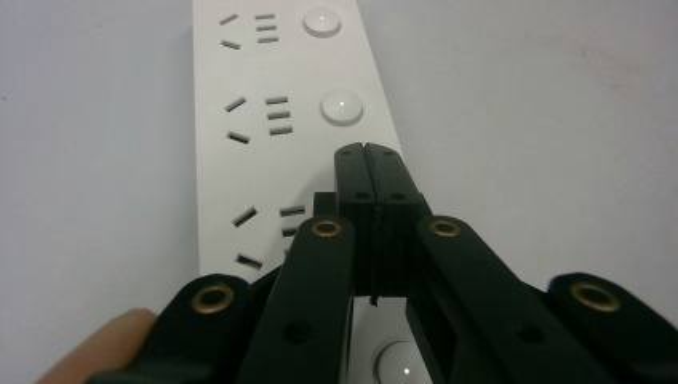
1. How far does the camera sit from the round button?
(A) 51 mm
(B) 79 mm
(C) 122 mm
C
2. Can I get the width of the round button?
14 mm.
